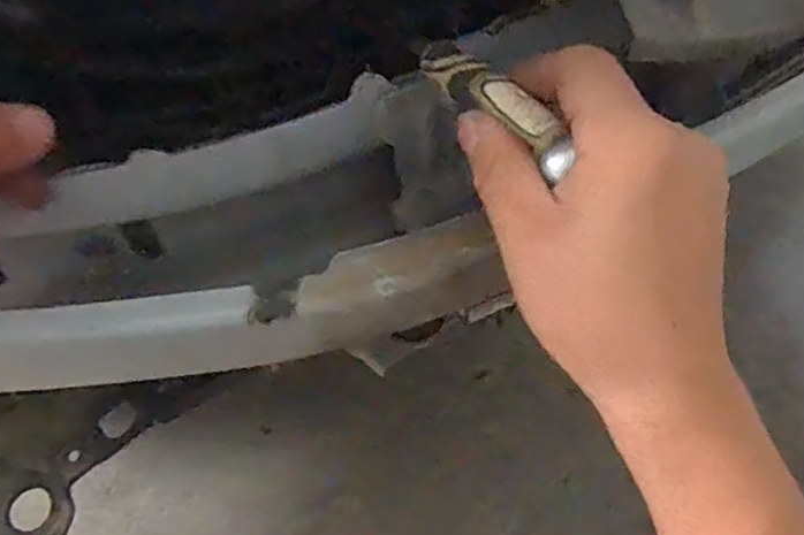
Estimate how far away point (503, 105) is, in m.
0.235
